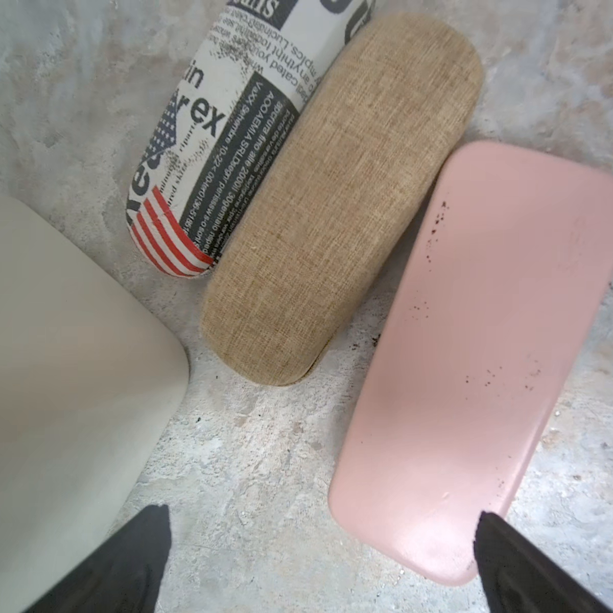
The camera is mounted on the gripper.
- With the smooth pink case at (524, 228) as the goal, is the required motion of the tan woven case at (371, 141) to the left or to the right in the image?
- Right.
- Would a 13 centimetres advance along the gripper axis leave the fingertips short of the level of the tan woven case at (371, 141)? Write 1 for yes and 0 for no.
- 0
